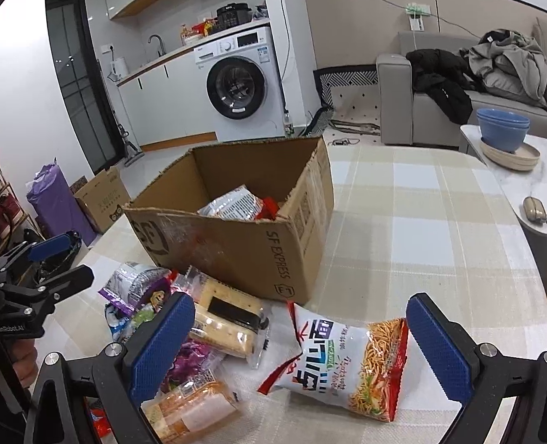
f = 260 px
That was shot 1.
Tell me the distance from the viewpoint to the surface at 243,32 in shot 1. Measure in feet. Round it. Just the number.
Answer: 5
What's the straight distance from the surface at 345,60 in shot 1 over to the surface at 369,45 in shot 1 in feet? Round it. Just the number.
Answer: 1
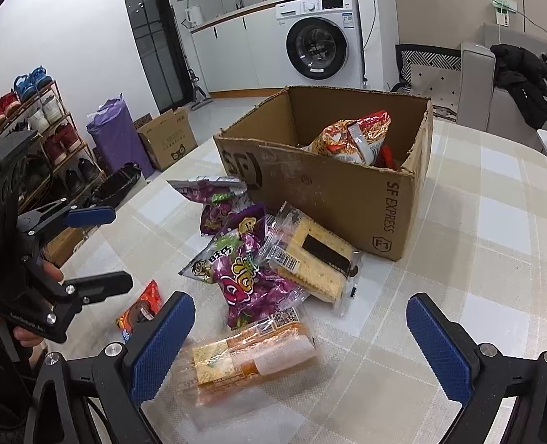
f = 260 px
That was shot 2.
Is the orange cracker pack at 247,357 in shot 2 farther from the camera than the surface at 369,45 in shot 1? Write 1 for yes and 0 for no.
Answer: 0
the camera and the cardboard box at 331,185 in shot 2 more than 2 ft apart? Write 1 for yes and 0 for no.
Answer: 0
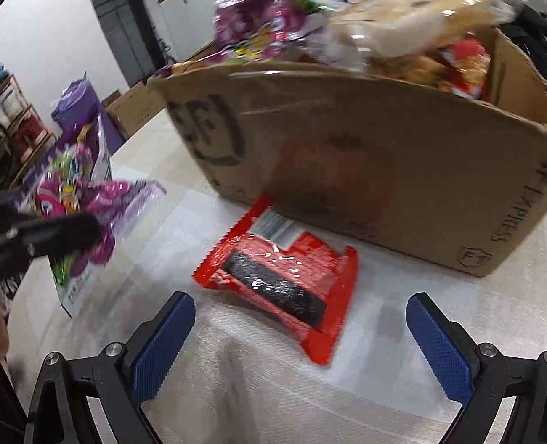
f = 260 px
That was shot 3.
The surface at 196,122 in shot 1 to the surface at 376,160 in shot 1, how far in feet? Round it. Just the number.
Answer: 9
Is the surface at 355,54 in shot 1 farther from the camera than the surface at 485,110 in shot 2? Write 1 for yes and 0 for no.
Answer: 1
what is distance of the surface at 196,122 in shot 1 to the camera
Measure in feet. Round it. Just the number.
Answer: 9
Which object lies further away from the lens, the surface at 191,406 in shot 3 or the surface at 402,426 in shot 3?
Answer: surface at 191,406 in shot 3
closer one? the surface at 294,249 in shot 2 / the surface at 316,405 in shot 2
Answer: surface at 316,405 in shot 2
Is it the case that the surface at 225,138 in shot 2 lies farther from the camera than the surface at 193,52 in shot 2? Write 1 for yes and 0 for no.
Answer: 0
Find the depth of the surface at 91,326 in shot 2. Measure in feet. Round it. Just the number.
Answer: 1
